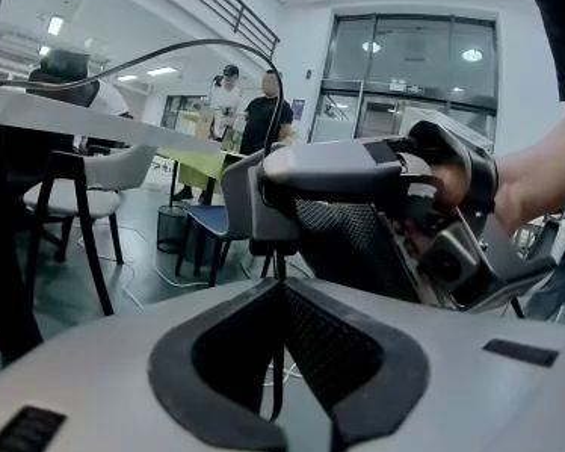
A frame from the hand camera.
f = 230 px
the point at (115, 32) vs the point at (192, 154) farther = point at (115, 32)
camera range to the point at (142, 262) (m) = 1.25
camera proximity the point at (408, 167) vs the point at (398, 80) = point at (408, 167)
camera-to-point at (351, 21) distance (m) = 3.56
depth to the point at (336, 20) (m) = 3.67
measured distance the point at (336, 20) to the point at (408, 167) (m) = 5.79
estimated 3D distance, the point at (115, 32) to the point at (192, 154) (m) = 3.56
